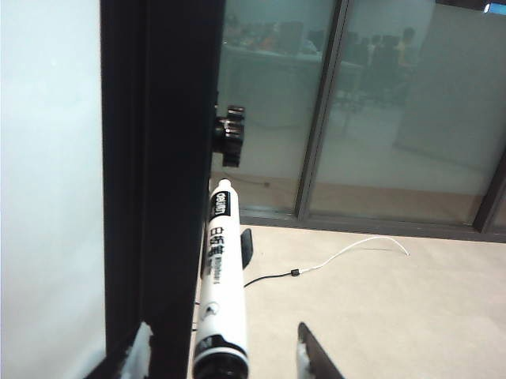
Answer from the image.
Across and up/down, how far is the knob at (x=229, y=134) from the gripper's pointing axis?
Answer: It's 1 mm left and 35 mm up.
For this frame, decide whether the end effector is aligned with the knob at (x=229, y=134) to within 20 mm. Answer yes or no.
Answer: No
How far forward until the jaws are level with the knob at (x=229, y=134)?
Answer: 48 mm forward.
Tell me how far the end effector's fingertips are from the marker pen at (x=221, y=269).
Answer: 29 mm from the fingertips.
